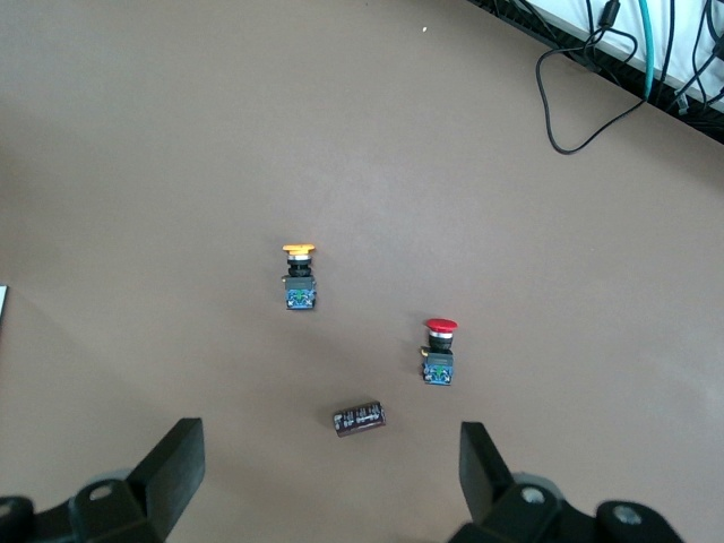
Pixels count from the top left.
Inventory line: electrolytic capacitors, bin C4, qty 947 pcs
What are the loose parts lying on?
A smooth beige-grey surface
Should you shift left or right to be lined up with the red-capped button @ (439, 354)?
That's right.
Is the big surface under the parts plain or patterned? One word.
Plain
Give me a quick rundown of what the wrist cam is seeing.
Two push-button switches, one with a yellow cap and one with a red cap, lie on a plain beige-grey surface near a dark cylindrical part that looks like a capacitor. Two black gripper fingers come in from the bottom edge. Black cables and a teal one are bunched at the top right by a white panel.
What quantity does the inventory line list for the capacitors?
The line lists 947 pcs.
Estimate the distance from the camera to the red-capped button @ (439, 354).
I'd estimate 0.535 m.
